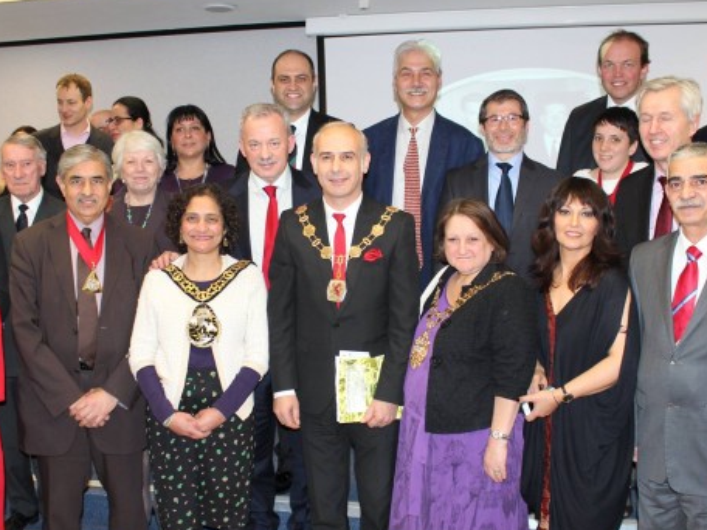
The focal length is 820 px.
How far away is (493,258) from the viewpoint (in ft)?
9.15

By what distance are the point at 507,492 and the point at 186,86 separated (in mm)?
5847

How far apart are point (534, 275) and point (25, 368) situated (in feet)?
6.23

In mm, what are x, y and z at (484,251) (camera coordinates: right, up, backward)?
(433, 43, -2745)

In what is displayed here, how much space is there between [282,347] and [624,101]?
83.7 inches

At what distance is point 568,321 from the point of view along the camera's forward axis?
2661 mm

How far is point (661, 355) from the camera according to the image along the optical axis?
2.49 m

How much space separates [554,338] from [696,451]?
542 millimetres

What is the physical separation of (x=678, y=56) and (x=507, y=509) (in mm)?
5160

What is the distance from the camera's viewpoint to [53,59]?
8.02 meters

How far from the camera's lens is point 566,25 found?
682 centimetres

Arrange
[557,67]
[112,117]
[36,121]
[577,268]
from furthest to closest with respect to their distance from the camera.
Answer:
[36,121]
[557,67]
[112,117]
[577,268]

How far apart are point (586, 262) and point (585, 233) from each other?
95 mm

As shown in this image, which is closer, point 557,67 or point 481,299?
point 481,299

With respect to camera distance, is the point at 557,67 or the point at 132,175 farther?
the point at 557,67

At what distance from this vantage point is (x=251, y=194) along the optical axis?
3376mm

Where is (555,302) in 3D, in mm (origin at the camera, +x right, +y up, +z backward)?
(665, -126, -2725)

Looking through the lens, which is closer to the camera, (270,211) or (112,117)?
(270,211)

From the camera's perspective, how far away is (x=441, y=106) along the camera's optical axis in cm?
729

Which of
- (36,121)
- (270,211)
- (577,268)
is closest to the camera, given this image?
(577,268)

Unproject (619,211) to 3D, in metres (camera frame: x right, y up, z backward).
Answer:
(1.01, 0.20, -3.17)

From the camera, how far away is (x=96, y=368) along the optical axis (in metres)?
3.05

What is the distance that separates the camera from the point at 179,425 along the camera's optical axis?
2880 mm
